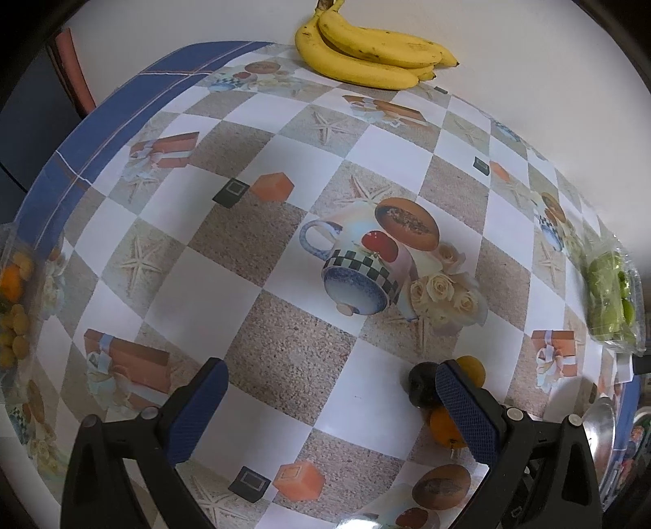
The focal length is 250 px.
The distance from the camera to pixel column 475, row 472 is 0.13 meters.
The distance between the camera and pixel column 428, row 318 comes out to 0.16 meters.
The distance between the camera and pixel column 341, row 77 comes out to 0.22 meters.
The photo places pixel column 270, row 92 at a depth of 0.21 meters.
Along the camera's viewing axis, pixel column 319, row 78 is 0.23 meters out.
